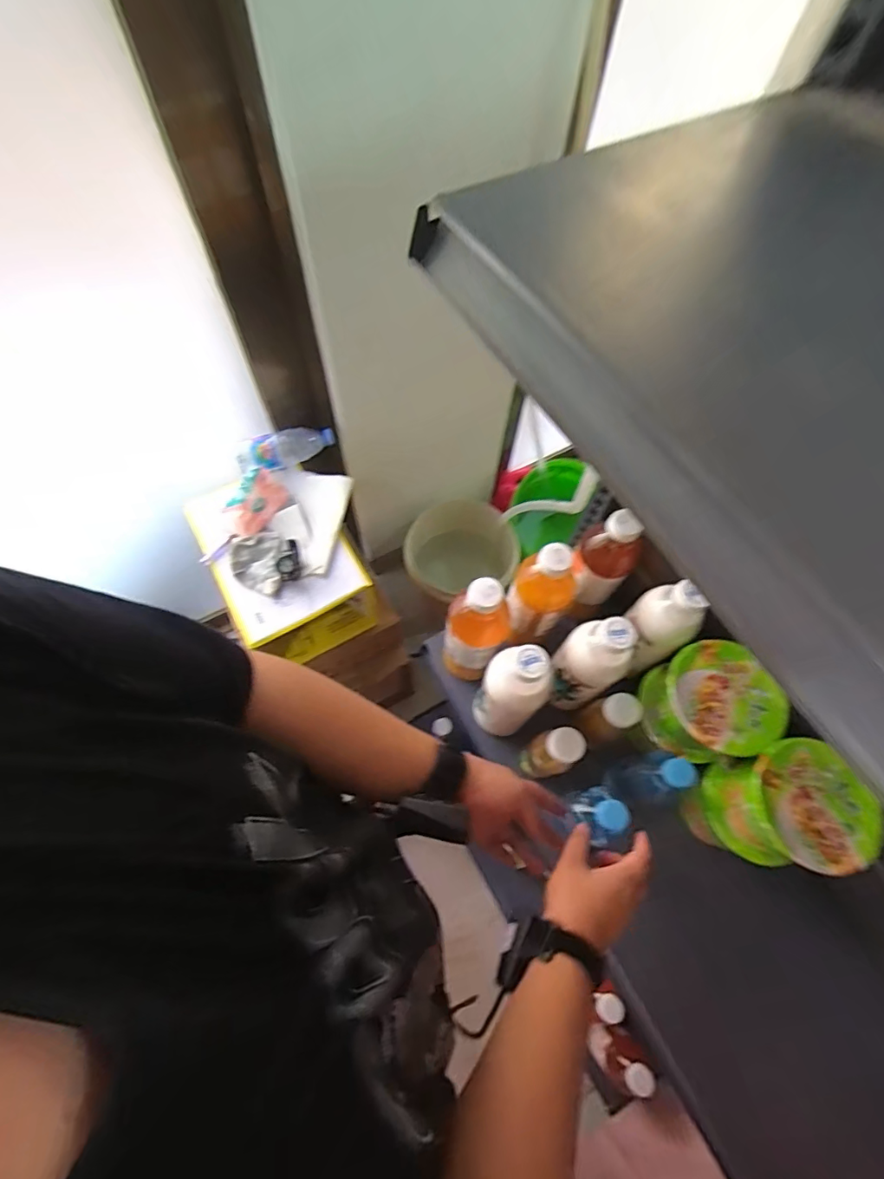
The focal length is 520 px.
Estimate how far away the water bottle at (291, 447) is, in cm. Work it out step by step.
Opposite edges: (236, 459), (335, 439)
Physical size ≈ 21.2 cm
Size in pixels = √((335 - 236)² + (459 - 439)²) = 101 px
Depth = focal length · physical size / size in pixels = 520 · 21.2 / 101 = 109.1 cm
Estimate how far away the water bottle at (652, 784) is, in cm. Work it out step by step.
Opposite edges: (614, 797), (692, 763)
Physical size ≈ 11.6 cm
Size in pixels = √((692 - 614)² + (797 - 763)²) = 85 px
Depth = focal length · physical size / size in pixels = 520 · 11.6 / 85 = 71.0 cm
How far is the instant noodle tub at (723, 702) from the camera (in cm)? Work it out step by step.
Opposite edges: (640, 702), (789, 702)
Physical size ≈ 19.0 cm
Size in pixels = 789 - 640 = 149 px
Depth = focal length · physical size / size in pixels = 520 · 19.0 / 149 = 66.3 cm
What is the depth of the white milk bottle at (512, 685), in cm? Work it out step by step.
Opposite edges: (509, 647), (509, 736)
Physical size ≈ 11.8 cm
Size in pixels = 736 - 647 = 89 px
Depth = focal length · physical size / size in pixels = 520 · 11.8 / 89 = 68.9 cm
